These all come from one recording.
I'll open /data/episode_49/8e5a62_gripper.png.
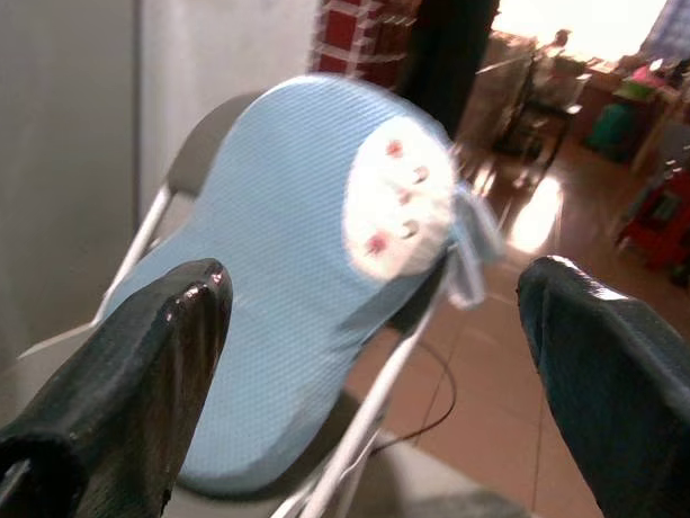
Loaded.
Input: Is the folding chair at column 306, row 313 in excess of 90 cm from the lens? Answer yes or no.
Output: No
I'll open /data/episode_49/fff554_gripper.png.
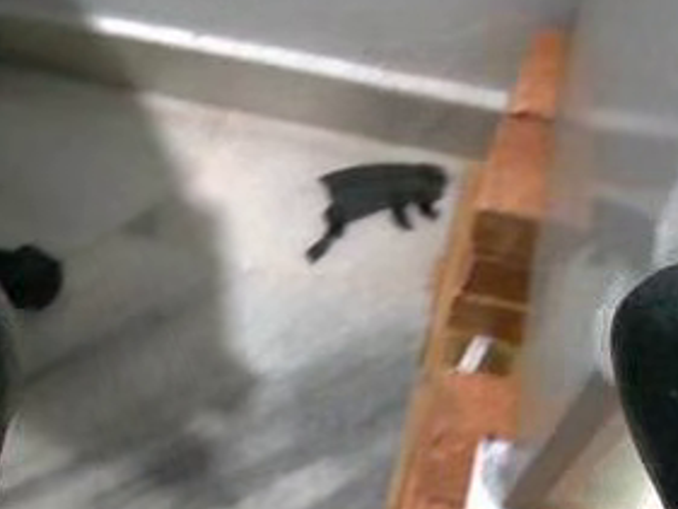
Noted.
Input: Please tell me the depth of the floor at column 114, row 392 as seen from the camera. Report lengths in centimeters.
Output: Close to 83.1 cm.
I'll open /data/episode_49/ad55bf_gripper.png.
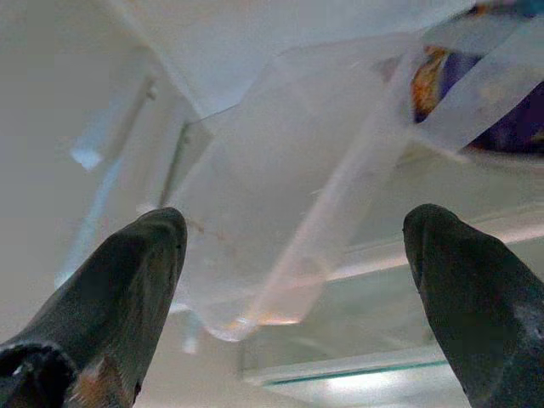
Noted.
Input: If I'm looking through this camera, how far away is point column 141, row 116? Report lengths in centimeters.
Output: That's 31.5 cm.
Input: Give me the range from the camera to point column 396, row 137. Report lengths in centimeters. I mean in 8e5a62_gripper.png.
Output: 45.9 cm, roughly.
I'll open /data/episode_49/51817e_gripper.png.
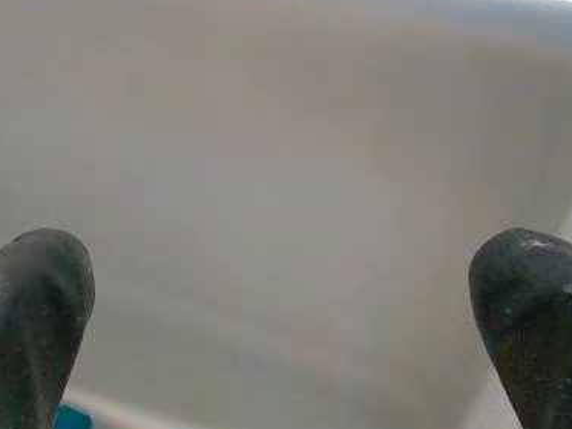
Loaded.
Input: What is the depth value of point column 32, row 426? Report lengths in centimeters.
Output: 7.4 cm.
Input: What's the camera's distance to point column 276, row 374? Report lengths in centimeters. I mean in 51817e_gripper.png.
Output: 31.8 cm, roughly.
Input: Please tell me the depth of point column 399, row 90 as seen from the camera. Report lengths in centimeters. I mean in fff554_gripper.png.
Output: 90.2 cm, roughly.
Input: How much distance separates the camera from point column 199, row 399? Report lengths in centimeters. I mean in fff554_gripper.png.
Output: It's about 83.2 cm away.
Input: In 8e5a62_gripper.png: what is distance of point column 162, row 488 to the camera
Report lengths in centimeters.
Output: The camera is 7.3 cm from point column 162, row 488.
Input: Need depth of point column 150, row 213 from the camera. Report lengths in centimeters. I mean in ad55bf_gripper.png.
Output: 9.5 cm, roughly.
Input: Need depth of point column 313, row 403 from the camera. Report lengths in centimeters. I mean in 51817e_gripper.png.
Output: About 30.7 cm from the camera.
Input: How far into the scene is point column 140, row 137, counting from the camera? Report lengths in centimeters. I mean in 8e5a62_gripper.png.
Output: Roughly 78.1 cm.
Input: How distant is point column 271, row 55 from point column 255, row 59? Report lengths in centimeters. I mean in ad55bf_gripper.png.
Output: I get 1.6 cm.
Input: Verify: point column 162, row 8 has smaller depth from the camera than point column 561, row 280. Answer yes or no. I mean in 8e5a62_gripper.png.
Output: No
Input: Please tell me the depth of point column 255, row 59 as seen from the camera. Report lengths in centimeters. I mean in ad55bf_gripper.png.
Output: Somewhere near 33.8 cm.
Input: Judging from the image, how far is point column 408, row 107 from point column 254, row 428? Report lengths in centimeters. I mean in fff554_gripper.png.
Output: Roughly 32.5 cm in a straight line.
